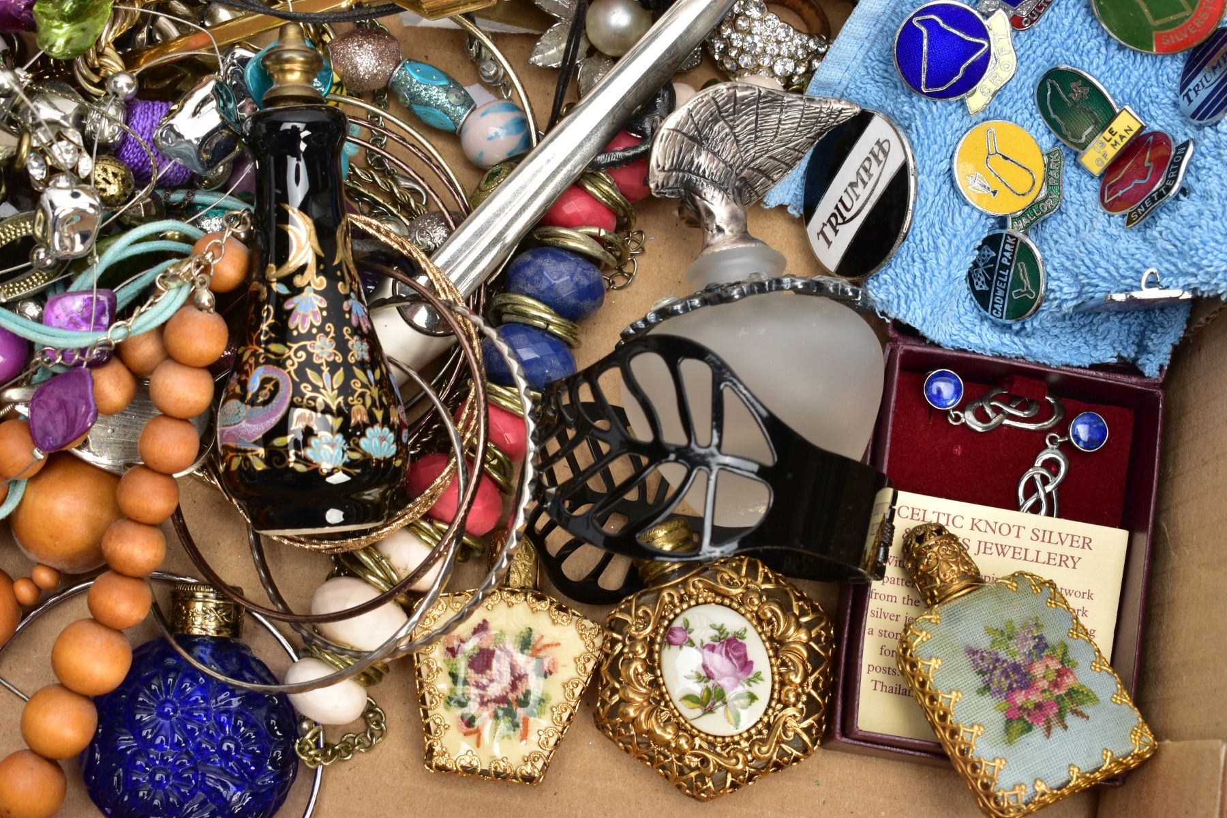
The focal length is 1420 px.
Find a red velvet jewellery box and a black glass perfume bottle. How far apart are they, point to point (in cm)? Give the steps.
Red velvet jewellery box: at (996, 486), depth ≈ 31.9 cm
Black glass perfume bottle: at (306, 332), depth ≈ 26.0 cm
Difference in the image plane ≈ 14.6 cm
Depth difference = 31.9 − 26.0 = 5.9 cm
Straight-line distance = √(difference in the image plane² + depth difference²) = √(14.6² + 5.9²) = 15.7 cm
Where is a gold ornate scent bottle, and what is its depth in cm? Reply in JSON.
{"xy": [716, 670], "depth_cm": 29.6}
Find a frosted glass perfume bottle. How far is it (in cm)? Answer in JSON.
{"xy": [763, 325], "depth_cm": 26.3}
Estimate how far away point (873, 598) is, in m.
0.306
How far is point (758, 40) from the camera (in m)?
0.321
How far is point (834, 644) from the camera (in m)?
0.303
